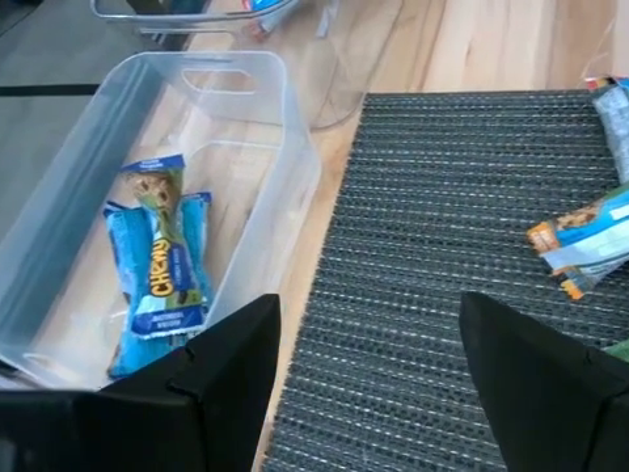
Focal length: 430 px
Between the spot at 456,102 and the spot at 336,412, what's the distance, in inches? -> 7.9 inches
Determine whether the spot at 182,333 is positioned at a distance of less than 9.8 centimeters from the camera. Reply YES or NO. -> NO
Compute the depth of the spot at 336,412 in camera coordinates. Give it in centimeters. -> 22.1 centimeters
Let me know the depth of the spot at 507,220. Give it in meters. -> 0.227 meters
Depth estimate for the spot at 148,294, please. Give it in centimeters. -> 23.1 centimeters
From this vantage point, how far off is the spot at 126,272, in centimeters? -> 26.5 centimeters
